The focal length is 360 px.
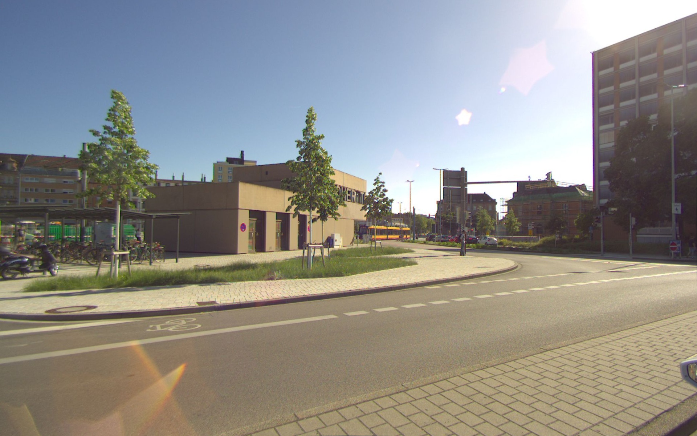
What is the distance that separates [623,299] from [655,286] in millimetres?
2731

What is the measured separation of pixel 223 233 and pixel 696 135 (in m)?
48.1

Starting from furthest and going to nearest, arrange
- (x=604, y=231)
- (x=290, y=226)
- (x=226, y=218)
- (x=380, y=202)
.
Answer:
(x=604, y=231) > (x=290, y=226) > (x=380, y=202) > (x=226, y=218)

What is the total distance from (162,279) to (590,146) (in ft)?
280

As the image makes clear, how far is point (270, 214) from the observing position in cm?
2644

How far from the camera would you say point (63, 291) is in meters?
8.76

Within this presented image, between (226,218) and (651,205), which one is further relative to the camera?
(651,205)

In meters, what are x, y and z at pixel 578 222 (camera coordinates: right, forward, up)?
(38.07, 59.72, -0.26)

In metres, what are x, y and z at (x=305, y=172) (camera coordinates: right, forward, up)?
(-1.70, 13.15, 1.72)

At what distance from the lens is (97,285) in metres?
10.0

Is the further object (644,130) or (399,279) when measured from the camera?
(644,130)

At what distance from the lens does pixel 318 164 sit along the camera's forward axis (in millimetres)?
13470

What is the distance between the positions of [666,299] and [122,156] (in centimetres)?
1483

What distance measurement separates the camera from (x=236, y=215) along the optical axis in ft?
76.0

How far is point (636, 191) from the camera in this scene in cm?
4500

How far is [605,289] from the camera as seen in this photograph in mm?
8846

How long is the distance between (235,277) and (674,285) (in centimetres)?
1234

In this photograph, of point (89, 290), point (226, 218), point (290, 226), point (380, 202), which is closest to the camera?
point (89, 290)

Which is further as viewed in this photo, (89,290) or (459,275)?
(459,275)

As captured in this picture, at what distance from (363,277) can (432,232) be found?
53.0m

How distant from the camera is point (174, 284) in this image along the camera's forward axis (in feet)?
32.3

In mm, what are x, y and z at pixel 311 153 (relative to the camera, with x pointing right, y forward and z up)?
(-1537, 13894, 2519)

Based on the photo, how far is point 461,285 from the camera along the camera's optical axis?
9.77m
